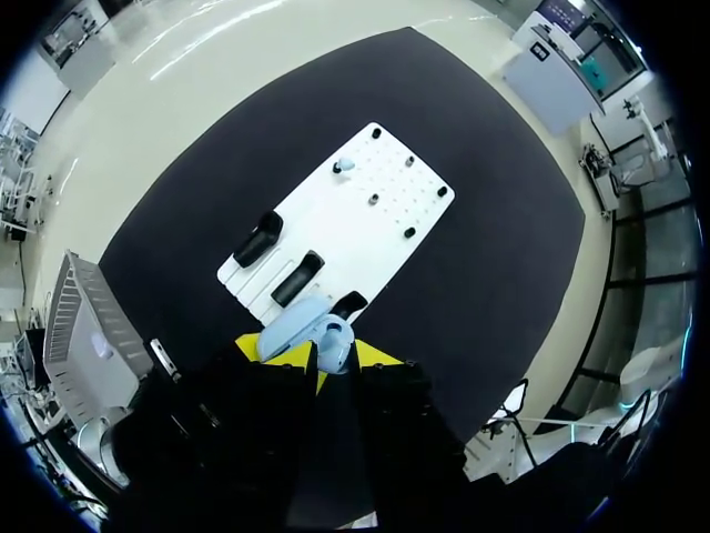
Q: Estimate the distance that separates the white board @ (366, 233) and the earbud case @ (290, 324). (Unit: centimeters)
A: 18.3 centimeters
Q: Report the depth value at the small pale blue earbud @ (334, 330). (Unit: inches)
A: 5.1 inches
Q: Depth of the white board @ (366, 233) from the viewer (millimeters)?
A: 276 millimeters
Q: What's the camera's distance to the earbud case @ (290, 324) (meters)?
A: 0.114 meters
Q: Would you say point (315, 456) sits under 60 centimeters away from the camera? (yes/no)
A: yes
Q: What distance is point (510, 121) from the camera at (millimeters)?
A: 336 millimeters
